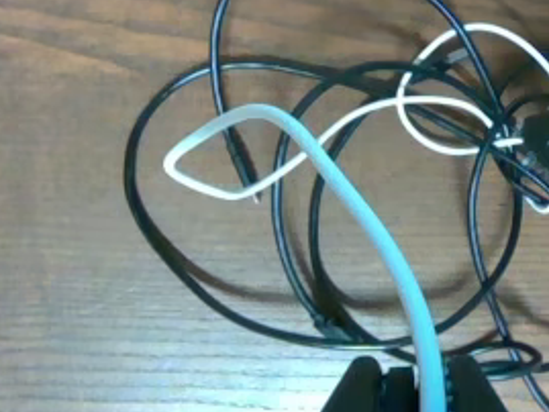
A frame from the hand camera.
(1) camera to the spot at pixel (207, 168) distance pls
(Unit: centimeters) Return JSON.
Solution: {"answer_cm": 34.3}
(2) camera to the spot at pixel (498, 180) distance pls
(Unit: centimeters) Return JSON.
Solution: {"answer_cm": 33.8}
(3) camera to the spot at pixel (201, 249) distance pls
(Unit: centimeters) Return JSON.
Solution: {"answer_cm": 34.4}
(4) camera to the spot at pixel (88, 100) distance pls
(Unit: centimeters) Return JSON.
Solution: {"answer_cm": 34.5}
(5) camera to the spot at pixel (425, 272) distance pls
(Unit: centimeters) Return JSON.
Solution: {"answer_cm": 33.9}
